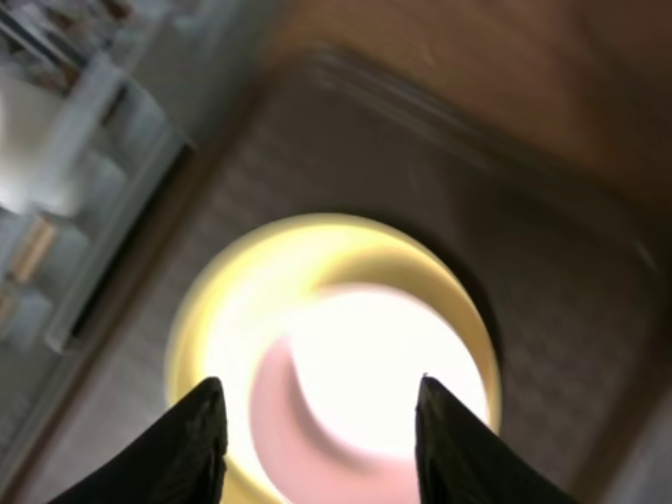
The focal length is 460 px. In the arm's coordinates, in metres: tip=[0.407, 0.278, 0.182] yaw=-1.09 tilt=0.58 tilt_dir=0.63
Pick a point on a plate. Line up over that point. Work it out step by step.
Plate: pixel (207, 336)
Spot straight below the gripper: (346, 350)
Gap right in the image: about -0.084 m
Gap up in the image: about 0.007 m
Image right, in the arm's axes = (cos(yaw), sin(yaw)) = (cos(-1.09), sin(-1.09)) = (0.462, -0.887)
Image up, in the arm's axes = (-sin(yaw), cos(yaw)) = (0.887, 0.462)
Move = gap right * image right + gap up * image up = -0.084 * (0.462, -0.887) + 0.007 * (0.887, 0.462) = (-0.033, 0.078) m
New position = tip + move = (0.407, 0.278) + (-0.033, 0.078) = (0.374, 0.356) m
Distance to move = sqrt((-0.033)^2 + 0.078^2) = 0.085 m
Lined up to begin with (within 0.02 m)? 0.085 >= 0.02, so no
